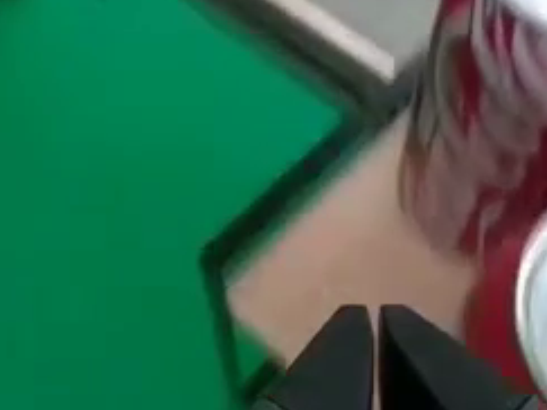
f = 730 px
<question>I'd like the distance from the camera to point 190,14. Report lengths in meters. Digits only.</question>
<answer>0.529</answer>
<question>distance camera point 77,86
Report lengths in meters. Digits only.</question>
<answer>0.499</answer>
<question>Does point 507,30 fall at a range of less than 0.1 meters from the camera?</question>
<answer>no</answer>
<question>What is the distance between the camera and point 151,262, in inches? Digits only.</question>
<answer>17.1</answer>
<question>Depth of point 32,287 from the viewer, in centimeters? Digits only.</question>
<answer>42.8</answer>
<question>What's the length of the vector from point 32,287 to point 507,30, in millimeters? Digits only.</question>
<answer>331</answer>
